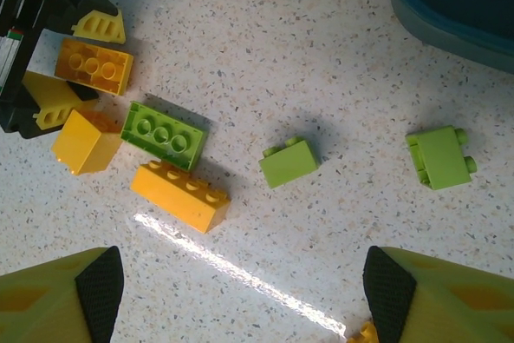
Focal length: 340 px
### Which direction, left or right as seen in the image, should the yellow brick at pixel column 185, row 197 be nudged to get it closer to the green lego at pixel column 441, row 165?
right

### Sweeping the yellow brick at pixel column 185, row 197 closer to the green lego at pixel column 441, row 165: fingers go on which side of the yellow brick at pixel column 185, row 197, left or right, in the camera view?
left

